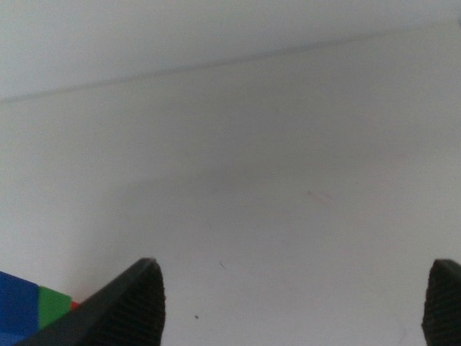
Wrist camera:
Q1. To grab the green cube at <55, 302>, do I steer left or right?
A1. left

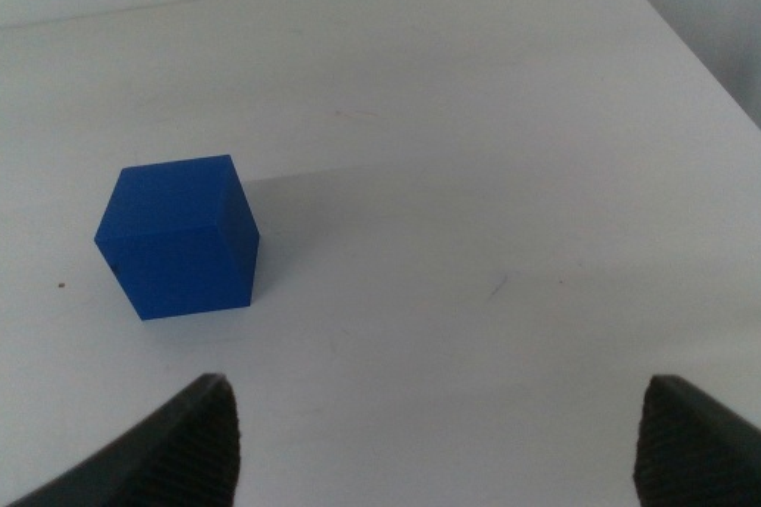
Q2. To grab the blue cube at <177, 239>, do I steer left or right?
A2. left

